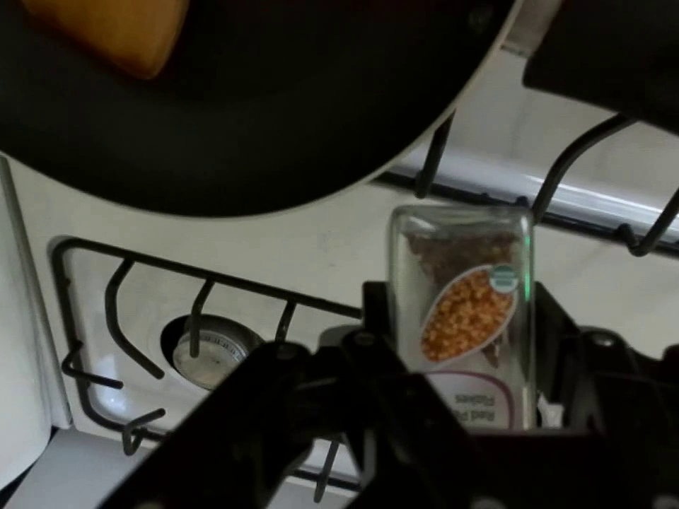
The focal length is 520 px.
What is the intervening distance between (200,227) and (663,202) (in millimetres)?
267

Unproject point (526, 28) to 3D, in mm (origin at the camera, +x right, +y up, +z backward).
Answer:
(61, 74, -169)

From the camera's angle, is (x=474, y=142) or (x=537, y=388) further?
(x=474, y=142)

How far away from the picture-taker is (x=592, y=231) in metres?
0.281

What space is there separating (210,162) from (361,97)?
0.237 feet

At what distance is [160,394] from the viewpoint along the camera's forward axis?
1.502 feet

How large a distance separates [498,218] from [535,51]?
0.215 ft

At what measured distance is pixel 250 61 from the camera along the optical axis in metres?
0.230

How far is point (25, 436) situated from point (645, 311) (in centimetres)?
50.1

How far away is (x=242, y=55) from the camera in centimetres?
23.1

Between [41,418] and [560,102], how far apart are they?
1.610 ft

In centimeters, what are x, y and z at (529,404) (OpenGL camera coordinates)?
(5.3, -4.2, -14.4)

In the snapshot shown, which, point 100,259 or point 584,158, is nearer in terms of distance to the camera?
point 584,158

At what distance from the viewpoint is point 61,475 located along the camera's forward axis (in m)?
0.511

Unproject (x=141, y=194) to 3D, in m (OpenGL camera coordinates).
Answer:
(-0.085, 0.026, -0.225)

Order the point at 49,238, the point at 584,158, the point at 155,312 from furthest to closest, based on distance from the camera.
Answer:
the point at 155,312, the point at 49,238, the point at 584,158

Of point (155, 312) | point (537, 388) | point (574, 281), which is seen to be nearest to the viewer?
point (537, 388)

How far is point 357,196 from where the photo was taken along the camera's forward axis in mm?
296

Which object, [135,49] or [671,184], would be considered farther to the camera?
[671,184]

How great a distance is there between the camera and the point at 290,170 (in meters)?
0.220

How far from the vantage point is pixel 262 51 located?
0.748ft

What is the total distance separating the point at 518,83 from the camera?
248mm

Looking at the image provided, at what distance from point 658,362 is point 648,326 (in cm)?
23.0
